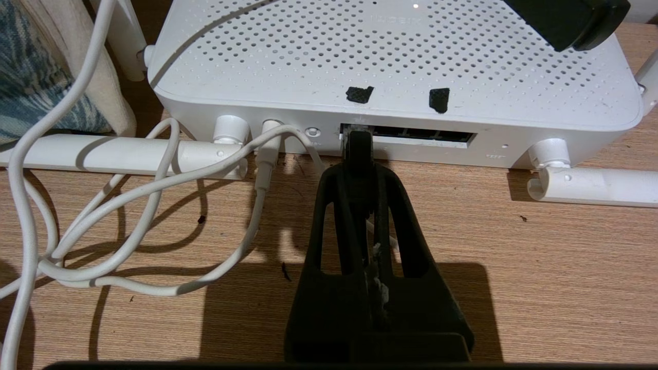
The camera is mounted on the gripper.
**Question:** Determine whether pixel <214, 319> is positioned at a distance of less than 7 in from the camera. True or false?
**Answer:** True.

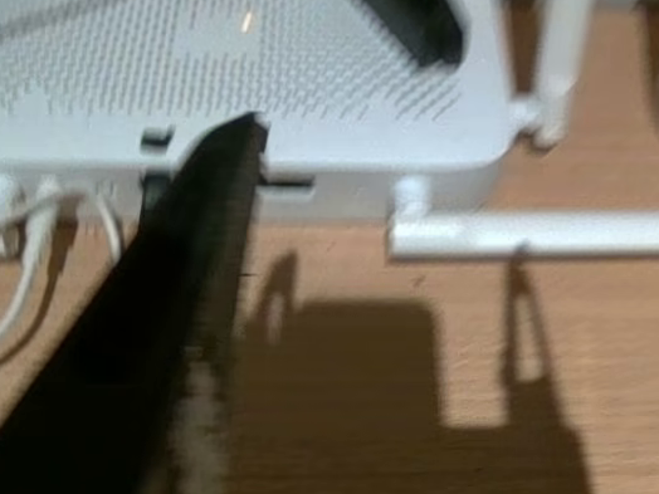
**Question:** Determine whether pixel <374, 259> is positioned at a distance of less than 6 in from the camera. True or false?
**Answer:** False.

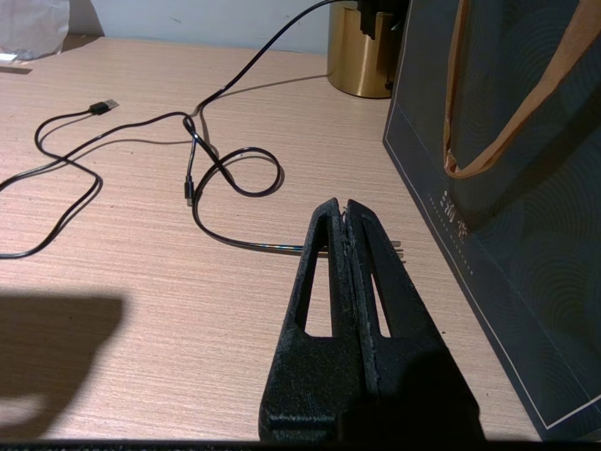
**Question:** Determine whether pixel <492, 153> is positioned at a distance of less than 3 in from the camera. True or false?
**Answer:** False.

